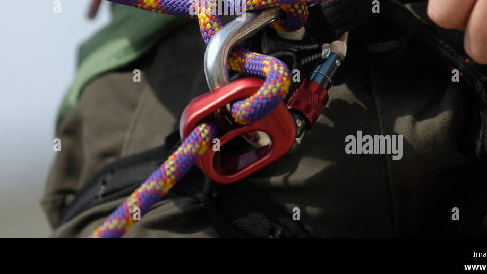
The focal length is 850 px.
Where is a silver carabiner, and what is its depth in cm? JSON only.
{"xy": [223, 51], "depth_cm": 40.8}
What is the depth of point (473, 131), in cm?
46.8
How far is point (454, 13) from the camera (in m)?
0.415
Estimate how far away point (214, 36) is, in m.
0.411
